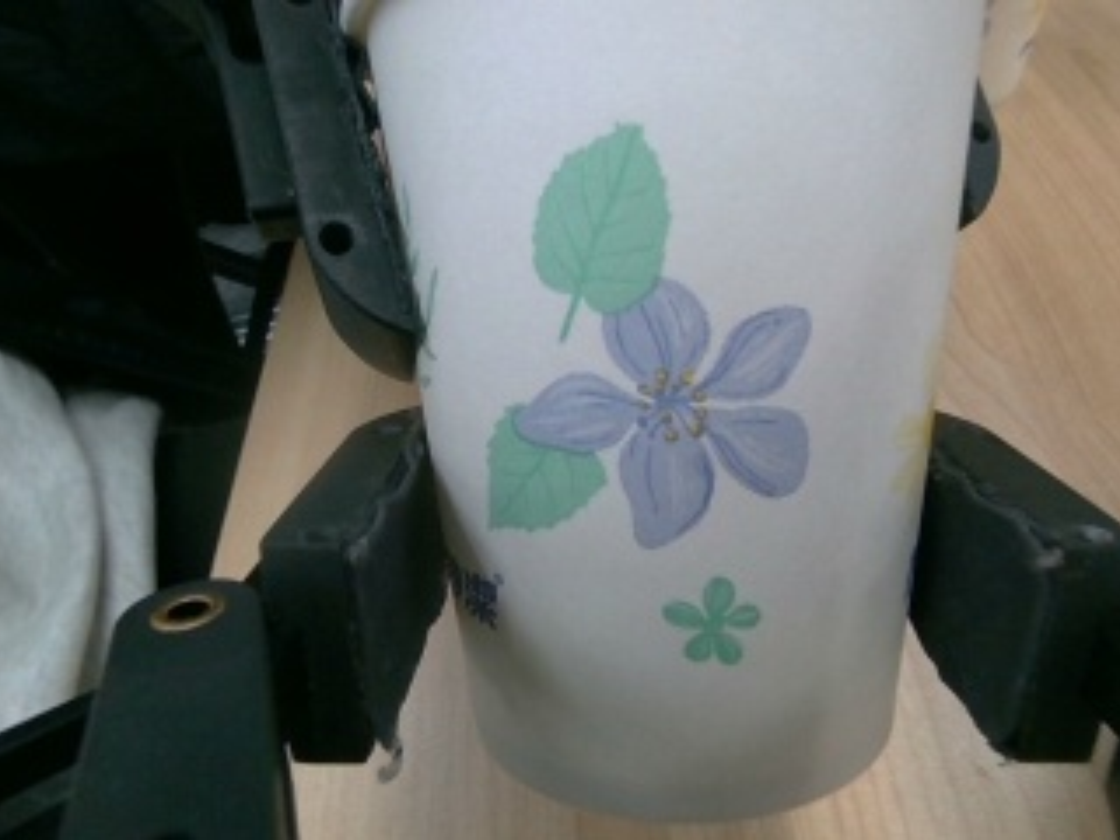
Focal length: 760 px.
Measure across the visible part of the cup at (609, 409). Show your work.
Real span ≈ 5.0 cm
Edges: (425, 409), (929, 409)
Span in pixels = 929 - 425 = 504 px
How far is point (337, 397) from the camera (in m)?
0.282
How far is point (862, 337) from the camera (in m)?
0.065
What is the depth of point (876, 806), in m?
0.165
